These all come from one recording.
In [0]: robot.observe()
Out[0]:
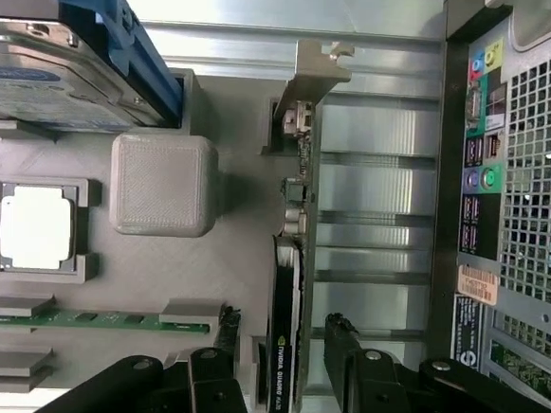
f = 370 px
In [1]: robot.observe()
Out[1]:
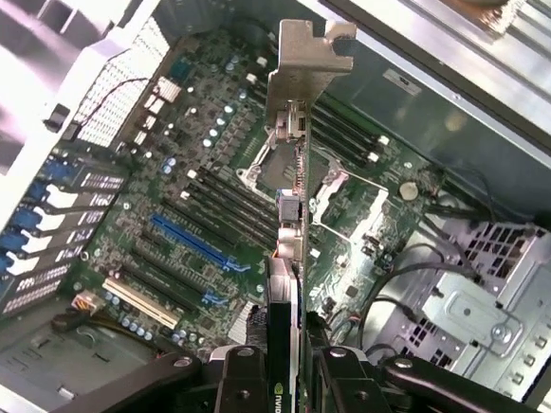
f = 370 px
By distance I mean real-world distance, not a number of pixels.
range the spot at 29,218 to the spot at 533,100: 514 mm.
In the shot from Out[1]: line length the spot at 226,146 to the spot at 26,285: 219 mm.
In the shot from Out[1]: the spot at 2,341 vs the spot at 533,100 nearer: The spot at 2,341.
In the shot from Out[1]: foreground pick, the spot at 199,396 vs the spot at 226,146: The spot at 199,396.
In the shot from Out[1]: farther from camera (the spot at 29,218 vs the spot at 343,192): The spot at 343,192.
